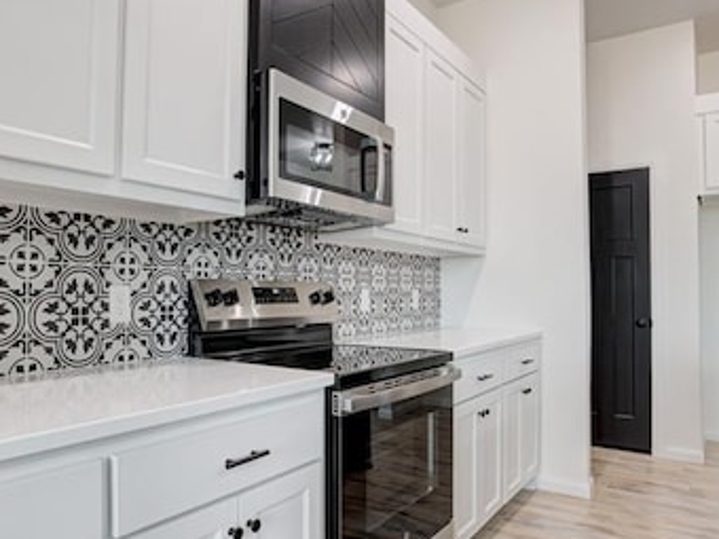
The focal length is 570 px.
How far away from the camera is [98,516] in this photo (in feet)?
3.03

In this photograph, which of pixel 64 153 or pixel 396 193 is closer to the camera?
pixel 64 153

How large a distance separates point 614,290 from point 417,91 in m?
2.33

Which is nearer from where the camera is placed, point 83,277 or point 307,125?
point 83,277

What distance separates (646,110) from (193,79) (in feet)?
12.1

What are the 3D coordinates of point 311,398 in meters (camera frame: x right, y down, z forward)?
(-0.13, 0.34, 1.45)

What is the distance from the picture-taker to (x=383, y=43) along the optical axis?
239 cm

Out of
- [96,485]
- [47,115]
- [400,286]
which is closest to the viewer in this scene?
[96,485]

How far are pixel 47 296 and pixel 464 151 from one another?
2.45 metres

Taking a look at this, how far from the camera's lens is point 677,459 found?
156 inches

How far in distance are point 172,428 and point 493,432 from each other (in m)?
1.89

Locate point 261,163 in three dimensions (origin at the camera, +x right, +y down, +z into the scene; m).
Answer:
(-0.30, -0.31, 1.69)

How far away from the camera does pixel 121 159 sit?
4.47 ft

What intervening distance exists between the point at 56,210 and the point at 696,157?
13.4 ft

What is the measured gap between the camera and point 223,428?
1170mm

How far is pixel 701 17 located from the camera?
4145 mm

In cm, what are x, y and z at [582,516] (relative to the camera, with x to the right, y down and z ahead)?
(113, 128, 292)

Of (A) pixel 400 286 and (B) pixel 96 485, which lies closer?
(B) pixel 96 485

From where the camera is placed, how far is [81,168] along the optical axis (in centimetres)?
127

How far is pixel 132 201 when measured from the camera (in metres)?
1.45

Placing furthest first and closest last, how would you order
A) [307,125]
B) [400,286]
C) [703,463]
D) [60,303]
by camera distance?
[703,463] > [400,286] > [307,125] > [60,303]

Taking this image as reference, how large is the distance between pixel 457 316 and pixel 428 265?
382 millimetres

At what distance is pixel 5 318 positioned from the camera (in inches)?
53.9
